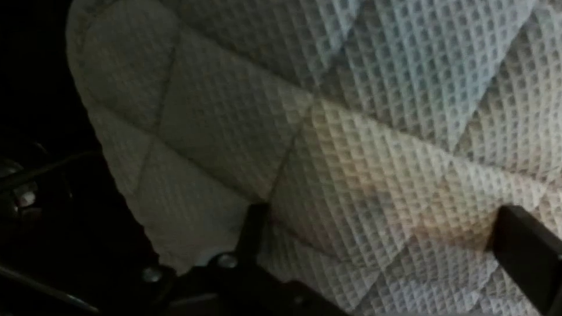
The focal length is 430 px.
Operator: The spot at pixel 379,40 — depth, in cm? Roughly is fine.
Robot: about 12 centimetres
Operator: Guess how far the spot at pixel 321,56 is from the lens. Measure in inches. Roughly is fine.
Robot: about 5 inches
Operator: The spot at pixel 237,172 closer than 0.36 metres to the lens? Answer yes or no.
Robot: yes
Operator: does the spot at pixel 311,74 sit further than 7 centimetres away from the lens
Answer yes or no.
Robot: yes
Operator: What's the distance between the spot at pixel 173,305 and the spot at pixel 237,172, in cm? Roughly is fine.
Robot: about 6 centimetres
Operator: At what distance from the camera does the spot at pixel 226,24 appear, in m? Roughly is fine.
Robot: about 0.13 metres
